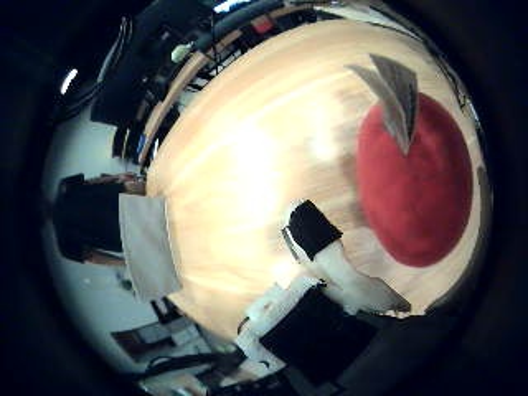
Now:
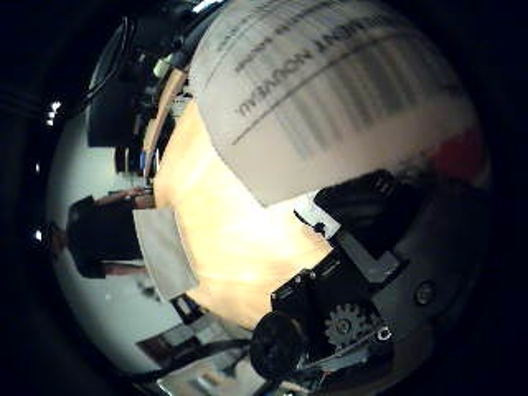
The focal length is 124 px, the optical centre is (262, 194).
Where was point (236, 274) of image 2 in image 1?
[231, 285]
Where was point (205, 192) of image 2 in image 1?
[205, 183]
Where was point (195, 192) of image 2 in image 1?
[193, 183]
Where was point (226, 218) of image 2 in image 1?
[229, 217]
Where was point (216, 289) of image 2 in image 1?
[199, 296]
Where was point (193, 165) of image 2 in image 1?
[196, 152]
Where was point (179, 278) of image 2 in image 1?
[160, 278]
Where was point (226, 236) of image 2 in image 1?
[225, 239]
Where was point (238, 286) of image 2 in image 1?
[231, 298]
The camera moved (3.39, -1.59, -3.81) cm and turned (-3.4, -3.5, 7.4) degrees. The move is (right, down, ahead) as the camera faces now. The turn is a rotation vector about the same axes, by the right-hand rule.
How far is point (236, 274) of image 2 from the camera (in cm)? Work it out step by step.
Match in image 1: (231, 285)
Lens distortion: too large to triangulate
Estimated depth ≈ 24.9 cm
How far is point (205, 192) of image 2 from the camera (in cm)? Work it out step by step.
Match in image 1: (205, 183)
Lens distortion: small
Corrected for the turn = (205, 183) rotated by (3.4, 3.5, -7.4) degrees = (212, 183)
Disparity in y = 183 - 192 = -9 px, too small to triangulate
Estimated depth ≈ 28.0 cm
